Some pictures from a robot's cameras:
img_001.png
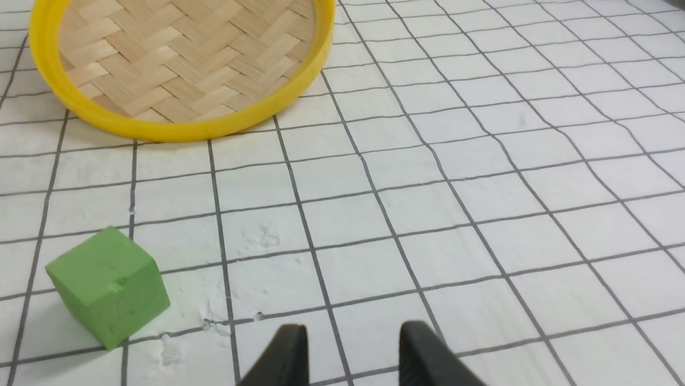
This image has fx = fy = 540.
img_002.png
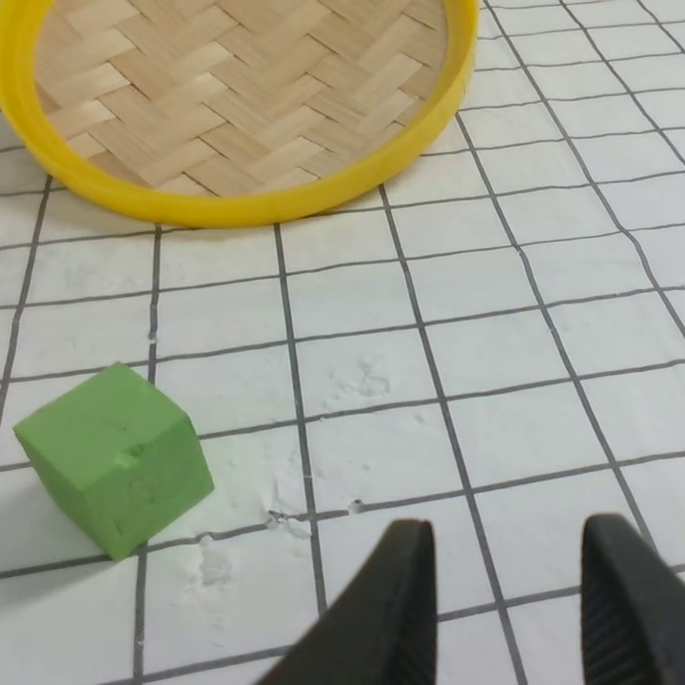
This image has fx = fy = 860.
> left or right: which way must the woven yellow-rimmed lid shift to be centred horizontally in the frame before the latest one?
right
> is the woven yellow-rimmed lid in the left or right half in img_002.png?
left
